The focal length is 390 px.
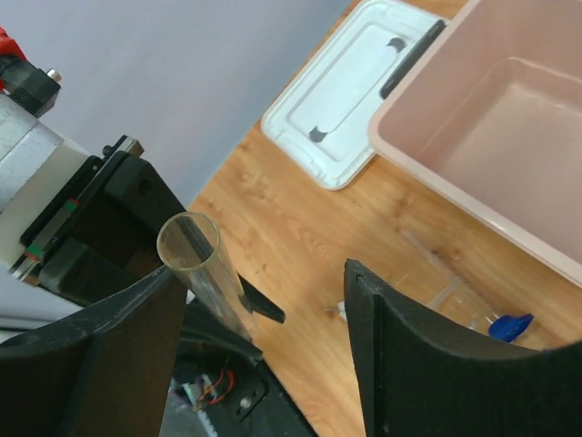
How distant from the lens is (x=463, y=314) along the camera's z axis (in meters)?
0.446

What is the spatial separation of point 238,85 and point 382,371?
685mm

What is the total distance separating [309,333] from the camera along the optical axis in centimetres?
53.2

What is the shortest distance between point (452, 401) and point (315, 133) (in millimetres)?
596

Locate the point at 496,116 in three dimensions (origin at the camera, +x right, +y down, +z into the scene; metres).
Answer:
(0.258, -0.128, 0.495)

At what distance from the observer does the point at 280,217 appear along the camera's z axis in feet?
2.025

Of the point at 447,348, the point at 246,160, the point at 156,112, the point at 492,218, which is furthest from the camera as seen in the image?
the point at 246,160

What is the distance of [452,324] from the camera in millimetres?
84

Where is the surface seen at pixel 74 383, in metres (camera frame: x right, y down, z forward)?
(-0.037, 0.028, 0.066)

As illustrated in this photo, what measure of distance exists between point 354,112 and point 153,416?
56.1 centimetres

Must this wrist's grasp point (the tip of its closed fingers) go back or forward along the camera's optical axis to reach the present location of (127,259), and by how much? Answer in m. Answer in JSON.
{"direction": "forward", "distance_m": 0.044}

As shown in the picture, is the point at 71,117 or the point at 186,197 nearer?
the point at 71,117

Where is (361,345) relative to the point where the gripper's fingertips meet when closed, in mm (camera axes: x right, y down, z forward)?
(30, 19, -34)

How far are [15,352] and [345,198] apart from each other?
52.8 centimetres

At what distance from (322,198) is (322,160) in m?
0.061

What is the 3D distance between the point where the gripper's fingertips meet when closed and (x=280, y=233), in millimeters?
458

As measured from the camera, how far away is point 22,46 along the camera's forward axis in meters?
0.480

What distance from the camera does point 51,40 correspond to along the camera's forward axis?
19.46 inches

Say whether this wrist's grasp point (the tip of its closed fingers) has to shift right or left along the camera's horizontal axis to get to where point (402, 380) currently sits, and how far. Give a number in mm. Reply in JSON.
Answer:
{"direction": "right", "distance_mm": 32}

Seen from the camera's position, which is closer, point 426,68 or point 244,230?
point 426,68

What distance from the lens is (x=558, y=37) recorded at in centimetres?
39.3

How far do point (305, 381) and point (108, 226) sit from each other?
1.341ft

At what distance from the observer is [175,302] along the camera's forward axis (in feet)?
0.418

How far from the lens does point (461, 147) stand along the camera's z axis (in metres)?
0.504

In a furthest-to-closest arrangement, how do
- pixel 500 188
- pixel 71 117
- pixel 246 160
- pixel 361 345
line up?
pixel 246 160 > pixel 71 117 > pixel 500 188 > pixel 361 345

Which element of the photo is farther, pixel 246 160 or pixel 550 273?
pixel 246 160

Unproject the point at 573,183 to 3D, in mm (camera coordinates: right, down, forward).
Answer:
(308, -38, 430)
